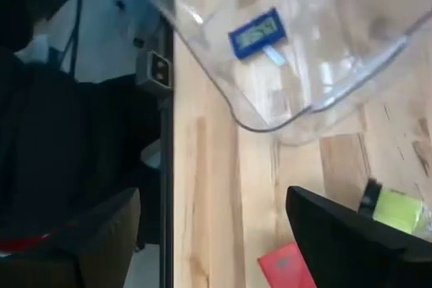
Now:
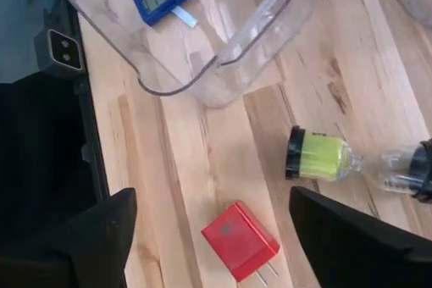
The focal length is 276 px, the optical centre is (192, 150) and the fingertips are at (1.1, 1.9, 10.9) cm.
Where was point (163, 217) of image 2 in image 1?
[220, 236]
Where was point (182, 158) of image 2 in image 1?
[248, 185]
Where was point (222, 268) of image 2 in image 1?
out of view
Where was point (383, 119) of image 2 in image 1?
out of view
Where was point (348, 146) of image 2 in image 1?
[428, 211]
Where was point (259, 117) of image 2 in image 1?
[333, 162]
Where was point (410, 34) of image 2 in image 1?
out of view
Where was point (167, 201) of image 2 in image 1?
[226, 221]
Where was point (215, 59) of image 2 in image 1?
[309, 108]
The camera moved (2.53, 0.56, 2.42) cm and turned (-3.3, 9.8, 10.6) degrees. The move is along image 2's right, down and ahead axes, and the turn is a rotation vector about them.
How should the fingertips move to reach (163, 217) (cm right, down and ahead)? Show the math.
In image 1: (220, 236)
Lens distortion: small, but the point shifts too little to triangulate reliably
Depth ≈ 29.8 cm
Right of the camera = (x − centre x) × depth ÷ focal length = (163 − 192) × 29.8 ÷ 276 = -3.1 cm
Down from the camera = (y − centre y) × depth ÷ focal length = (217 − 150) × 29.8 ÷ 276 = 7.2 cm
From the fingertips = (right, down, depth) − fingertips = (-3.1, 7.2, 29.8) − (1.1, 1.9, 10.9) = (-4.2, 5.3, 18.9) cm
Between the fingers? no
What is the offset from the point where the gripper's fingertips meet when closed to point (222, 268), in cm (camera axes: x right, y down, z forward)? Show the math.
In image 1: out of view, so can't triangulate
Depth ≈ 26.8 cm
Right of the camera = (x − centre x) × depth ÷ focal length = (222 − 192) × 26.8 ÷ 276 = 2.9 cm
Down from the camera = (y − centre y) × depth ÷ focal length = (268 − 150) × 26.8 ÷ 276 = 11.5 cm
From the fingertips = (right, down, depth) − fingertips = (2.9, 11.5, 26.8) − (1.1, 1.9, 10.9) = (1.8, 9.6, 15.9) cm
Between the fingers? no
